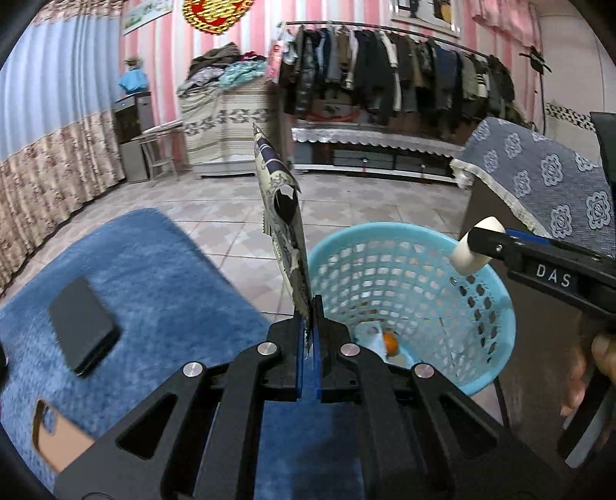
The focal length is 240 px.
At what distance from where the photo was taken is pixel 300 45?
1.291 meters

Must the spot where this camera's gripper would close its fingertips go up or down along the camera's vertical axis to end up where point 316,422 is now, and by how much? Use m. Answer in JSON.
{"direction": "down", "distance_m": 0.086}

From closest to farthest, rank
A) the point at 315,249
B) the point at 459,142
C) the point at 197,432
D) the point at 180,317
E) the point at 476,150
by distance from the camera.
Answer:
1. the point at 197,432
2. the point at 180,317
3. the point at 315,249
4. the point at 476,150
5. the point at 459,142

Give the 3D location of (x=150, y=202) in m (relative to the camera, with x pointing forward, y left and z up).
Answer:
(1.653, 1.313, 0.351)

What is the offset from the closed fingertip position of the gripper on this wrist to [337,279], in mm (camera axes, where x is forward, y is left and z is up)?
(192, -41, -12)

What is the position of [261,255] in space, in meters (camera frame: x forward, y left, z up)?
(1.090, 0.212, -0.049)

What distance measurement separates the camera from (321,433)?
0.122m

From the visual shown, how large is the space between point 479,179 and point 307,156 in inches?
58.38

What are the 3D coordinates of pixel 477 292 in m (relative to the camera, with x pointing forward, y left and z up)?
(0.257, -0.229, -0.064)

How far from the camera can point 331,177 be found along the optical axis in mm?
1925

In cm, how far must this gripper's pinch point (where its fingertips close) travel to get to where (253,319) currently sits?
10.0

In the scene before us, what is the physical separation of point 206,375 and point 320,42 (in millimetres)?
1947

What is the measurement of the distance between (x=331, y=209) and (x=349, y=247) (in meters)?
1.158

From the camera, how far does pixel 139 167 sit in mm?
2086

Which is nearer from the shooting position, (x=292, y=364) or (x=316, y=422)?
(x=292, y=364)

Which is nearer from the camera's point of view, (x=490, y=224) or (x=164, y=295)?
(x=490, y=224)

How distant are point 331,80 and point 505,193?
134.1 centimetres

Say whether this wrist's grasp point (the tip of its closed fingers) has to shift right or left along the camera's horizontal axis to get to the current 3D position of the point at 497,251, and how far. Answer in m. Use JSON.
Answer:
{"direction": "right", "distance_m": 0.132}

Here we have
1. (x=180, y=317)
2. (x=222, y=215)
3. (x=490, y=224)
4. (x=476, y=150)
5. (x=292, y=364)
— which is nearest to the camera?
(x=292, y=364)

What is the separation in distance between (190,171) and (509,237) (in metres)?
2.632

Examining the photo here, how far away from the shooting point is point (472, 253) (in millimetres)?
158

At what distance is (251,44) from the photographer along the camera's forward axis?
159.9 centimetres

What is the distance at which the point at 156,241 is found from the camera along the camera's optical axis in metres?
0.297

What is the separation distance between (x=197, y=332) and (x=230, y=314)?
0.120ft

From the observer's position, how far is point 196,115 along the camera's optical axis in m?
1.627

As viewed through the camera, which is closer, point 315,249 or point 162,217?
point 315,249

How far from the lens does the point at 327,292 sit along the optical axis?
0.312 metres
